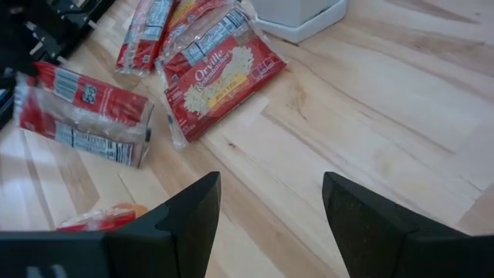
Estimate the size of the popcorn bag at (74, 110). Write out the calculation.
Physical size ≈ 18.4 cm
Endpoints: (14, 89), (150, 136)
Size in pixels = sqrt((150 - 14)^2 + (136 - 89)^2) = 144 px
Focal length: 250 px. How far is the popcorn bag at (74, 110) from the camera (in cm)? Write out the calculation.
Distance from the camera = focal length * physical size / size in pixels = 250 * 18.4 / 144 = 31.9 cm
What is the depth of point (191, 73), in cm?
36.3
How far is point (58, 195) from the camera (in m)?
0.41
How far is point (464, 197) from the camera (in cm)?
20.1
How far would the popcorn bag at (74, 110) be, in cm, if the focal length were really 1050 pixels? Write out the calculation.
Distance from the camera = focal length * physical size / size in pixels = 1050 * 18.4 / 144 = 134.2 cm
